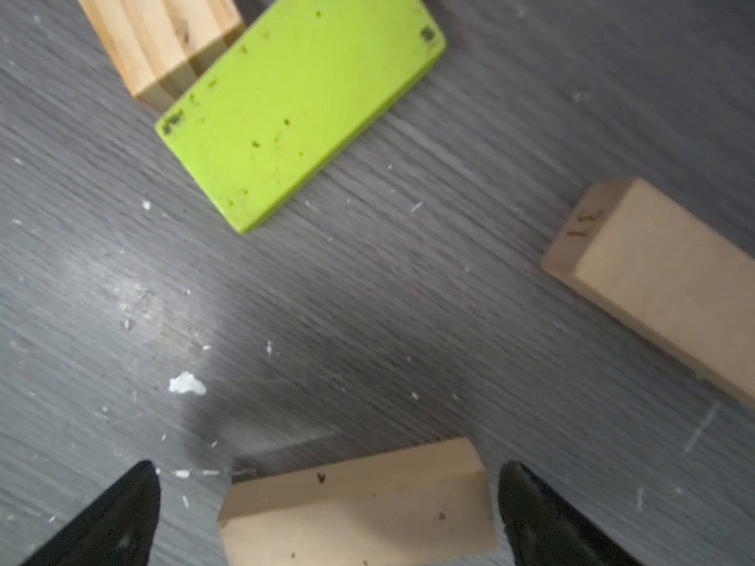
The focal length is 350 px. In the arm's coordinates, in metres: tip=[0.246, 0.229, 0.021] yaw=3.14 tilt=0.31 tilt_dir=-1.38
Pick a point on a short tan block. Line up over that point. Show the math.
Short tan block: at (355, 516)
Where the gripper would land: (332, 464)
Error right in the picture ≈ 0.006 m
Error up in the picture ≈ -0.009 m
Picture right, in the arm's axes = (cos(yaw), sin(yaw)) = (cos(3.14), sin(3.14)) = (-1.000, 0.002)
Picture up, in the arm's axes = (-sin(yaw), cos(yaw)) = (-0.002, -1.000)
Move = error right × picture right + error up × picture up = 0.006 × (-1.000, 0.002) + (-0.009) × (-0.002, -1.000) = (-0.006, 0.009) m
Target = tip + move = (0.246, 0.229) + (-0.006, 0.009) = (0.240, 0.238) m
Distance to move = √((-0.006)² + 0.009²) = 0.011 m
Lined up to begin with (within 0.02 m)? 0.011 < 0.02, so yes
